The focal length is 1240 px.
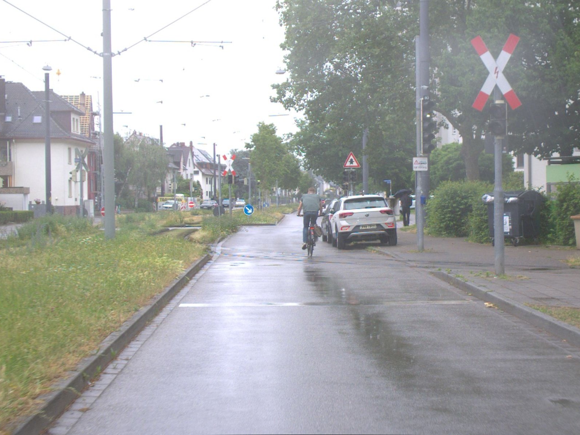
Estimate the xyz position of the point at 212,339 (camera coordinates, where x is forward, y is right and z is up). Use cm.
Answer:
(1334, -83, -130)

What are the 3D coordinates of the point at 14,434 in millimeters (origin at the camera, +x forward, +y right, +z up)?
(7264, -1607, -1259)

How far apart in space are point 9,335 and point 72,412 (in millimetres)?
2318

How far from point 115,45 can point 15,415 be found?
26.2 metres

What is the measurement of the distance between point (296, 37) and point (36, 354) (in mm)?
49529

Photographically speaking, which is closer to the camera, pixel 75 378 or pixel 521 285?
pixel 75 378

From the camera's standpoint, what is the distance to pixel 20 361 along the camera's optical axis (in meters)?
9.44

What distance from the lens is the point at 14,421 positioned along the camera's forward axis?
24.5ft

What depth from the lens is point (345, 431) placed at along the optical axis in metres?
8.16

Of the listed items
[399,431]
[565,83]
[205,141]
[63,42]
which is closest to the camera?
[399,431]

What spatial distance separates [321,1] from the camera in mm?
59123

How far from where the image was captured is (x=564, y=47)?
1465 inches

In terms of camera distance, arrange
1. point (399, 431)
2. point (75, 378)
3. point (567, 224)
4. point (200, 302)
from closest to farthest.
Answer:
point (399, 431)
point (75, 378)
point (200, 302)
point (567, 224)

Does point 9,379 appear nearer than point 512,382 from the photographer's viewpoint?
Yes

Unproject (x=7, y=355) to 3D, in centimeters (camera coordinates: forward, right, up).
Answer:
(938, -213, -103)

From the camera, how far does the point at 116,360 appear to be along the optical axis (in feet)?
36.9

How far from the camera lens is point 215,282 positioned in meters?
22.2

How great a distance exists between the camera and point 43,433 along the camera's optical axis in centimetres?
779

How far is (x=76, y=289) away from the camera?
15.2 metres

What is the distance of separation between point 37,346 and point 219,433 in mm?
3166

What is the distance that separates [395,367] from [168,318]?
17.0 ft

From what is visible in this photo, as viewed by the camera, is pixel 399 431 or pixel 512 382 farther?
pixel 512 382

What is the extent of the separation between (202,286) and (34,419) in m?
13.3
